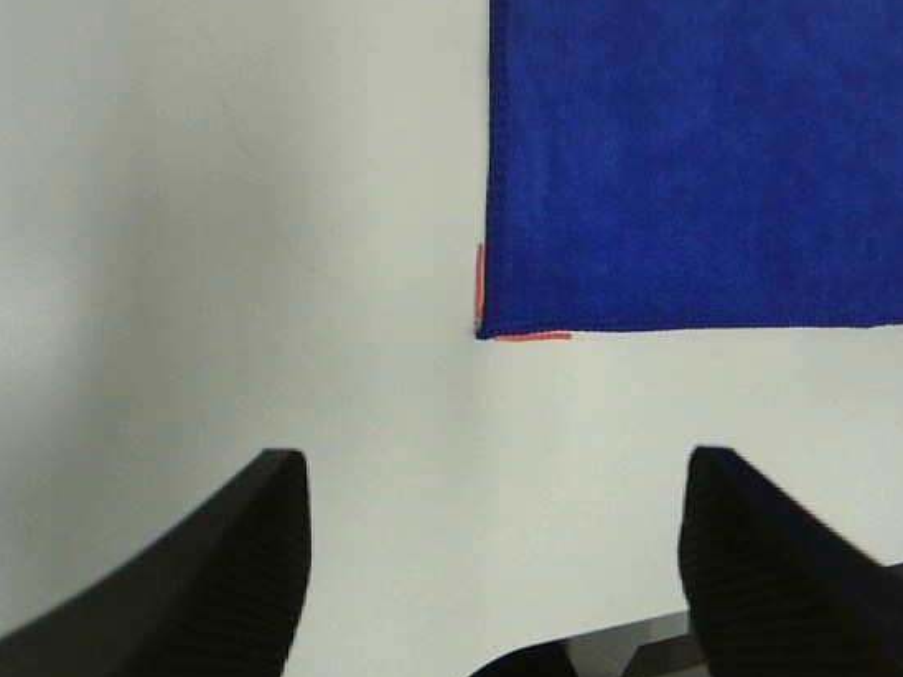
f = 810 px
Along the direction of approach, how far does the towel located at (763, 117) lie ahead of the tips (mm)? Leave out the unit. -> 206
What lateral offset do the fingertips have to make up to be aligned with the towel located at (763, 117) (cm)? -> right by 10.3
